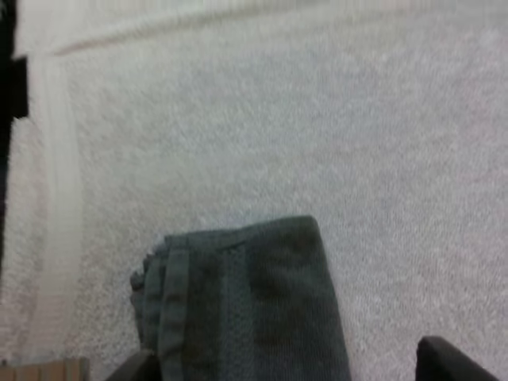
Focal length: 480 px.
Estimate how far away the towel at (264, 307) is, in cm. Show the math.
Real size ≈ 14.6 cm
Edges: (137, 327), (336, 296)
Size in pixels = sqrt((336 - 137)^2 + (327 - 296)^2) = 201 px
Depth = focal length * real size / size in pixels = 480 * 14.6 / 201 = 34.9 cm
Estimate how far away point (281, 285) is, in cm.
34.9
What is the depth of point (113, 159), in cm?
42.2
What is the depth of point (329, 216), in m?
0.40
